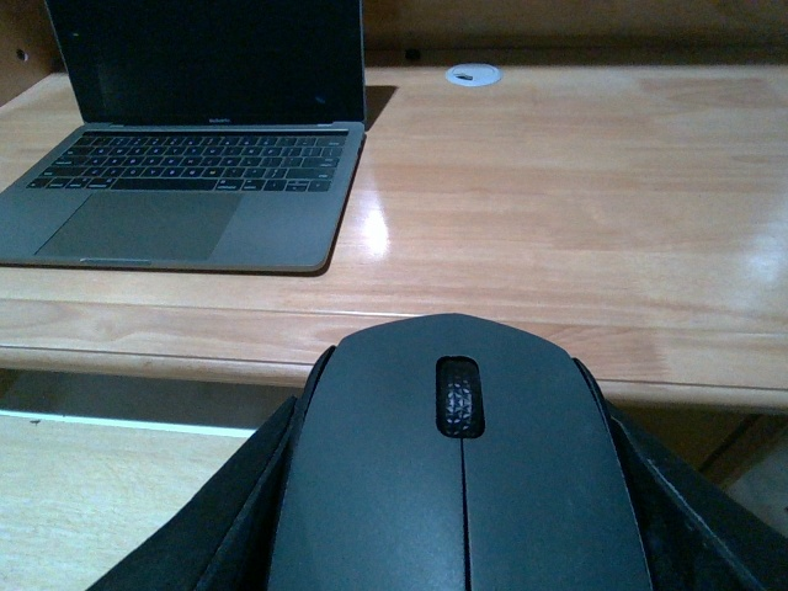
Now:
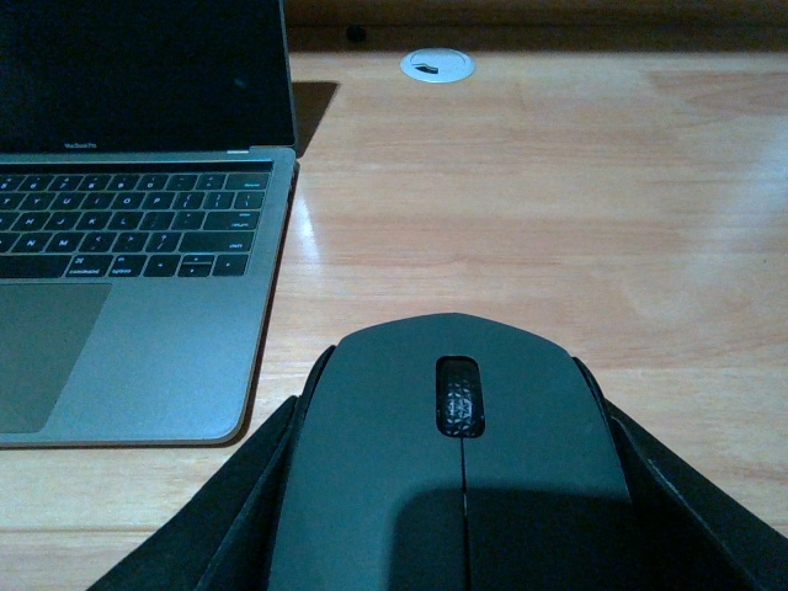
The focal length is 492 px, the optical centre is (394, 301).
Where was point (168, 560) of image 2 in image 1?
on the gripper
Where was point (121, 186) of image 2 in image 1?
[247, 143]
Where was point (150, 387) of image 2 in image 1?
[269, 243]
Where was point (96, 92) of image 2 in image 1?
[235, 82]
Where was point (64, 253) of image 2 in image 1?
[213, 177]
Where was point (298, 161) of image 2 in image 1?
[366, 133]
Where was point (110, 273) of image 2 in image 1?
[242, 188]
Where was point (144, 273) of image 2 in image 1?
[264, 189]
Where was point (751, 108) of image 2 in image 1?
[718, 102]
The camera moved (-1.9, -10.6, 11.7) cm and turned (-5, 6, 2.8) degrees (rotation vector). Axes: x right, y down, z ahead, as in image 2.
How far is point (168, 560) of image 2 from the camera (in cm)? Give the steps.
Match in image 1: it moves with the camera, so can't triangulate
Estimated depth ≈ 6.0 cm
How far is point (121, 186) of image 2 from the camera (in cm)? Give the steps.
Match in image 1: (247, 143)
Lens distortion: small
With the camera's turn undone = (247, 143) rotated by (5, -6, -2.8) degrees = (173, 96)
Shift in y = 96 - 186 = -90 px
Pixels from centre = 96 - 301 = -205 px
Depth = (focal length × move down - pixels from centre × move ahead) / shift = (492 × (-10.6) - (-205) × 11.7) / (-90) = (-5215.2 - (-2398.5)) / (-90) = -2816.7 / (-90) = 31.3 cm
